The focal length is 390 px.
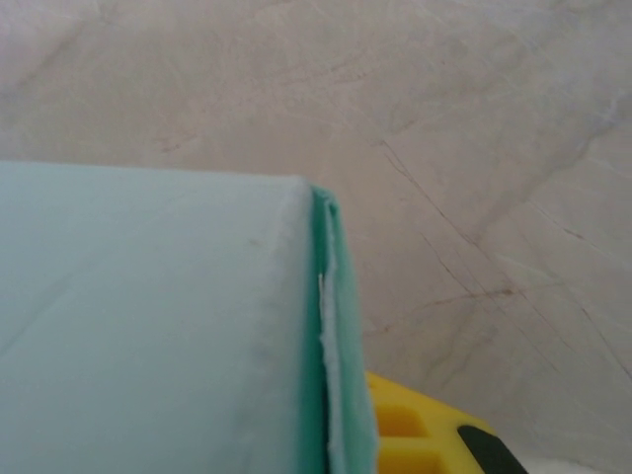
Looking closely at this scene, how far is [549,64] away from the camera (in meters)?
0.11

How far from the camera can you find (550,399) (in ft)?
0.34

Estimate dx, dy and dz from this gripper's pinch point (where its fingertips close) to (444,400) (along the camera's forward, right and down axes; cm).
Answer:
(1.9, 3.7, 1.2)

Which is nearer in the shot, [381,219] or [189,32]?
[381,219]

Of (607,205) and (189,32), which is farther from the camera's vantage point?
(189,32)

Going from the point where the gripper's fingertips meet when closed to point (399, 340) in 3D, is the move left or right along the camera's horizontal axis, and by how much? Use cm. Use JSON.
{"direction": "right", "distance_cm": 2.5}

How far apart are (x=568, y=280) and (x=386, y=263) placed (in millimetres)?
49

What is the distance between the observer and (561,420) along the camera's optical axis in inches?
4.04

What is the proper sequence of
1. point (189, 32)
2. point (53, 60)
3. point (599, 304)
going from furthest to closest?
point (53, 60)
point (189, 32)
point (599, 304)

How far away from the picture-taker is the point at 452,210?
0.378ft

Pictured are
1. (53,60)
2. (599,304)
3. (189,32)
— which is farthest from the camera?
(53,60)

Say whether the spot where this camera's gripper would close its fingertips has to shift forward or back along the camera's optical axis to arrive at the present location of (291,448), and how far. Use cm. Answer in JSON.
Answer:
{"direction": "back", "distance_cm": 3.5}

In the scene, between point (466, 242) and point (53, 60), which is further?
point (53, 60)

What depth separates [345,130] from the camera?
127mm

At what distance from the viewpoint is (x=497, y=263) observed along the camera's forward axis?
4.35 inches

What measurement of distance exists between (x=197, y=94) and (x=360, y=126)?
2.58 inches

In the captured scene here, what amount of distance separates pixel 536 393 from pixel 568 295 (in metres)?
0.03

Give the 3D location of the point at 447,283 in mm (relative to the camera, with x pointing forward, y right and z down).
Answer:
(114, 40, 13)

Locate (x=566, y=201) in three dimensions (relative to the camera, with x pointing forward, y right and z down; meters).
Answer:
(0.106, 0.070, -0.010)

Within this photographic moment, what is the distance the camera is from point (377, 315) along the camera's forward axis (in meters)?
0.12

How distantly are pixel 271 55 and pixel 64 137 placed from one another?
0.323ft

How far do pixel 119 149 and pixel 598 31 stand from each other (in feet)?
0.55

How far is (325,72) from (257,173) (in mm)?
41

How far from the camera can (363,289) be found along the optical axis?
0.12 m

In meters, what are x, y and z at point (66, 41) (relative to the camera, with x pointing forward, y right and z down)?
(0.170, -0.108, -0.087)

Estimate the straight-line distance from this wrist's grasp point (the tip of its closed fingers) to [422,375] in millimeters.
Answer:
38

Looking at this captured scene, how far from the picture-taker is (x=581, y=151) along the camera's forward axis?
10.6 cm
